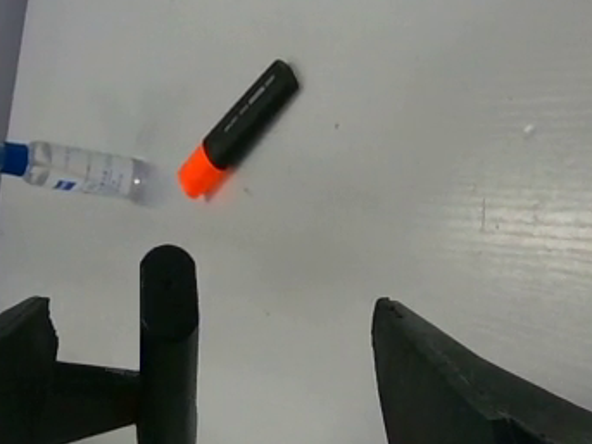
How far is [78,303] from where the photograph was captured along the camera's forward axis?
1.828 ft

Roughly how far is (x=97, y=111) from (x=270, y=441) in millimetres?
331

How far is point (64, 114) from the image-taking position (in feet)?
2.033

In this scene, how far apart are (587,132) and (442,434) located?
20.2 centimetres

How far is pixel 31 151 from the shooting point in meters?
0.443

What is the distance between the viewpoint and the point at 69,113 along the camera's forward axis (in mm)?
614

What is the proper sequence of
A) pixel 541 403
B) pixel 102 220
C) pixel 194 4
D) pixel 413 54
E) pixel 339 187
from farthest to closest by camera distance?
1. pixel 102 220
2. pixel 194 4
3. pixel 339 187
4. pixel 413 54
5. pixel 541 403

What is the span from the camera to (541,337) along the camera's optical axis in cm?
27.2

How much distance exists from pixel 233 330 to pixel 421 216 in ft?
0.482

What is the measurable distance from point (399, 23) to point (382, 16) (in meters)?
0.013

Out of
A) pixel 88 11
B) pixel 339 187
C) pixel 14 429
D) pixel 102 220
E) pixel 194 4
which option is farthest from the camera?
pixel 88 11

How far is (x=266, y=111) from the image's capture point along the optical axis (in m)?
0.396

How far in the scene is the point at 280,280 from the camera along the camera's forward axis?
1.256ft

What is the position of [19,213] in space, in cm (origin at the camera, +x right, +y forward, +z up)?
(-28.4, 67.5, 0.9)

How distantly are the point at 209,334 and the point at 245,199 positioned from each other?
0.088m

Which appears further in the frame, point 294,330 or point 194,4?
point 194,4

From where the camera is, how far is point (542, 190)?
0.279m

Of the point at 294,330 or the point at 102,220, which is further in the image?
the point at 102,220

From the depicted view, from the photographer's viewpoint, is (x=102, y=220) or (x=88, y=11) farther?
(x=88, y=11)

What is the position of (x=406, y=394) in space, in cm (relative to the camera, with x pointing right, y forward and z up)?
(1.9, 12.1, -3.1)

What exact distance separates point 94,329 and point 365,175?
293 mm

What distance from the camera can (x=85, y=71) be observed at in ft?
1.961

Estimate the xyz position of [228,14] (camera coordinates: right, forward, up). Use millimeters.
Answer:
(-45, 448, 137)
